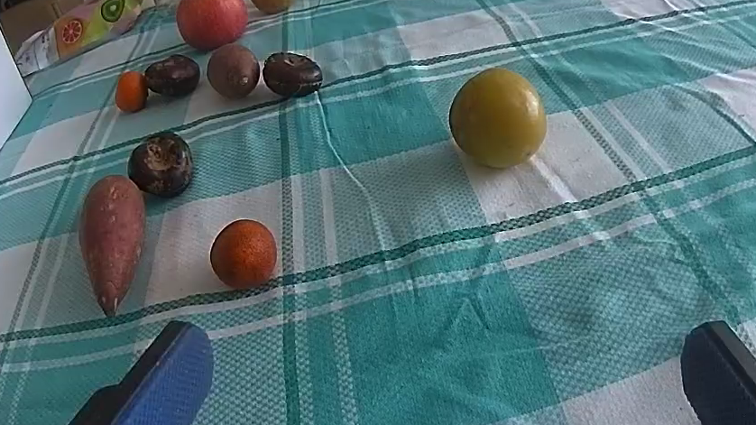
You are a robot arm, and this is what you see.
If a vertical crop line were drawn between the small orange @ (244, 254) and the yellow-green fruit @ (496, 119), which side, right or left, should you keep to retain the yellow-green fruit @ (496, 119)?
right

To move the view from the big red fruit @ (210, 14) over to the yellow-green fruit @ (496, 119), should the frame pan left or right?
right

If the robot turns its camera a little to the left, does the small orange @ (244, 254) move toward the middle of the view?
yes

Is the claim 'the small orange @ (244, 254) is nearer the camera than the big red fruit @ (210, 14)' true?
yes

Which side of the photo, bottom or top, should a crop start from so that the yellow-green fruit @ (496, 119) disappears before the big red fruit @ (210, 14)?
bottom

